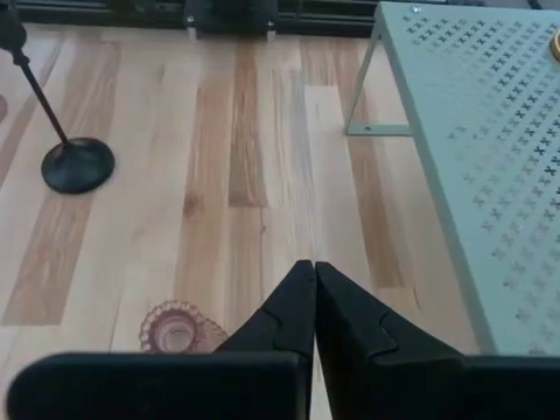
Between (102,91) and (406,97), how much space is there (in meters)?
0.354

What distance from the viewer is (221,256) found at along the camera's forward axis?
34.7 centimetres

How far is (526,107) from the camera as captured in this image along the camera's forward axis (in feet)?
0.847

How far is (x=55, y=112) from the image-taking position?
1.381ft

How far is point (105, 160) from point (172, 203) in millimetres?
84

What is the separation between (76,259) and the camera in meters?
0.333

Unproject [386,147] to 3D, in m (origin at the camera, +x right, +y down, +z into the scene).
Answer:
(0.122, -0.071, 0.434)

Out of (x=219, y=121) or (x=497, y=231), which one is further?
(x=219, y=121)

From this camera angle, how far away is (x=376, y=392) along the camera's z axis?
55mm

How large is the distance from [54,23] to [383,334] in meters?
0.607

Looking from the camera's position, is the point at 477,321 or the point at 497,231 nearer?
the point at 477,321

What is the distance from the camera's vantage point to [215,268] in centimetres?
33.9

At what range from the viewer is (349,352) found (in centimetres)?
6.7

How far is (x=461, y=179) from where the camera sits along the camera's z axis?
0.717 ft

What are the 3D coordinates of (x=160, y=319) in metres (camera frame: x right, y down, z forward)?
(-0.072, 0.065, 0.226)

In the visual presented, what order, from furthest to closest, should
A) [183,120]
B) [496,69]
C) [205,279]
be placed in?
[183,120] → [205,279] → [496,69]

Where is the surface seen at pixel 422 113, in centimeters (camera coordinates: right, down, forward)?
(9.2, -6.2, 24.5)

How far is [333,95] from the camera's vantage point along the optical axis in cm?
47.4

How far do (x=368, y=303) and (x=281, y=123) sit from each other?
0.386 meters

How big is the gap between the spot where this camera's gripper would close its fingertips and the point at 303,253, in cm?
24.7

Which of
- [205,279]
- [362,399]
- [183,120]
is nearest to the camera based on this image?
[362,399]

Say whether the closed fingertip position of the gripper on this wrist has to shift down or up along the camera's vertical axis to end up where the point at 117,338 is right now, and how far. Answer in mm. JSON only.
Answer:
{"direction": "down", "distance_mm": 84}

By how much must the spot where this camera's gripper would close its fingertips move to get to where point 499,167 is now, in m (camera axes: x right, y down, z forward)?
(0.122, -0.045, 0.118)

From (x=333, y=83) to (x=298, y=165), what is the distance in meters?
0.145

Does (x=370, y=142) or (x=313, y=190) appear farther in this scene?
(x=370, y=142)

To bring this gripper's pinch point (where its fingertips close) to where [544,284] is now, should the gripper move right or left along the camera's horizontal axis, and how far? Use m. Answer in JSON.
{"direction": "right", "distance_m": 0.121}

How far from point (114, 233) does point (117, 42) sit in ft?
0.945
